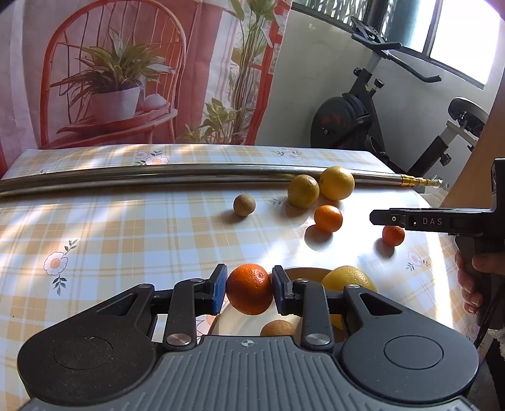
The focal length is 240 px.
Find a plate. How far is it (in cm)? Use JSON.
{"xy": [302, 272], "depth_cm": 21.5}
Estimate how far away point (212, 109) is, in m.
0.784
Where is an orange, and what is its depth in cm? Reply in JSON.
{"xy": [249, 289], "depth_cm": 12.9}
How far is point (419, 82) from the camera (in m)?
0.888
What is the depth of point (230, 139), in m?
0.952
